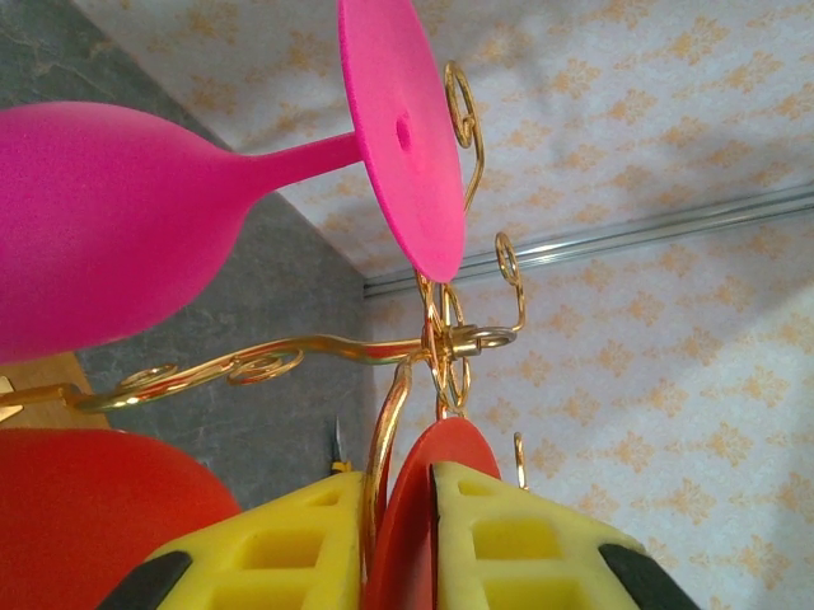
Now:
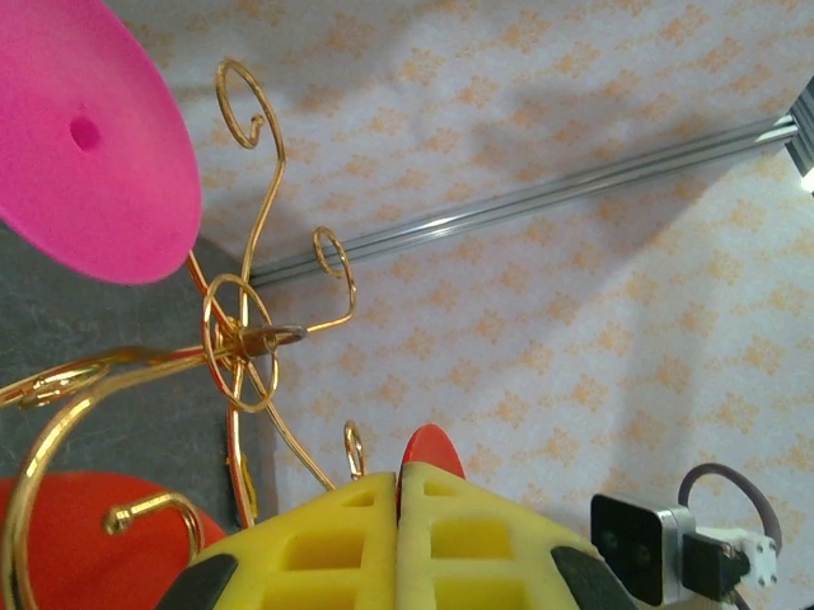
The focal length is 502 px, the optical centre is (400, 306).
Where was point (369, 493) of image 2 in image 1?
on the gripper
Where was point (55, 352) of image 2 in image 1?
[198, 340]
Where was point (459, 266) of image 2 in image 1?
[583, 291]
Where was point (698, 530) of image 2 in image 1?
out of view
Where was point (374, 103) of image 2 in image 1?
[518, 116]
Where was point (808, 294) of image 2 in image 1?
out of view
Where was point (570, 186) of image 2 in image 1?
[718, 213]
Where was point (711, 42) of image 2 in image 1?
out of view
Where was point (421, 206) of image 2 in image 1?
[548, 226]
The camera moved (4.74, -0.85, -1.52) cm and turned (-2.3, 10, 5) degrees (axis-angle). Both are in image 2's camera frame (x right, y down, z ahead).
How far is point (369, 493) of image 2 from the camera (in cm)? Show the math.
In image 1: it moves with the camera, so can't triangulate
Estimated depth: about 8.0 cm
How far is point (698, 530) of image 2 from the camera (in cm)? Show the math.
In image 1: out of view, so can't triangulate
Estimated depth: about 22.0 cm
